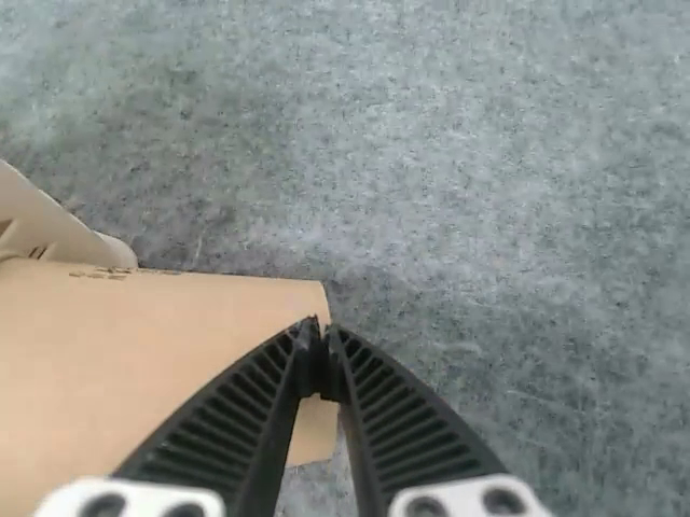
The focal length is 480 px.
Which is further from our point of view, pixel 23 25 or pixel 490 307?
pixel 23 25

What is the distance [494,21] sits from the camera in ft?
0.772

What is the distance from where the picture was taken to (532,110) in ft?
0.694

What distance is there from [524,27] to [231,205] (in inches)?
6.31

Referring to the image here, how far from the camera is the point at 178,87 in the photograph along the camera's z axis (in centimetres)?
23.9

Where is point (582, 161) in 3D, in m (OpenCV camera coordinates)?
(0.093, -0.040, 0.199)

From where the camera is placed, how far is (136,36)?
256 mm

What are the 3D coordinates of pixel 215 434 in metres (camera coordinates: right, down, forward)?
(-0.026, 0.032, 0.089)

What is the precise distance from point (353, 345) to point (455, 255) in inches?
3.24

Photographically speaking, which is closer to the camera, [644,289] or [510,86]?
[644,289]

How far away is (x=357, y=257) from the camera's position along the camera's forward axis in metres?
0.193

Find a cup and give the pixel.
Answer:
(130, 366)

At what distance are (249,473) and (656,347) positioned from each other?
0.486 ft

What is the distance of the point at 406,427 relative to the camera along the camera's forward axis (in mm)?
94

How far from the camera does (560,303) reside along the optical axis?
0.580ft

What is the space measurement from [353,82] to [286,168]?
0.055 meters

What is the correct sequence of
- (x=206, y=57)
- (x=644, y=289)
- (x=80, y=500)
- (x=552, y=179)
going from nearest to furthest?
(x=80, y=500) → (x=644, y=289) → (x=552, y=179) → (x=206, y=57)

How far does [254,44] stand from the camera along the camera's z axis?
9.69 inches
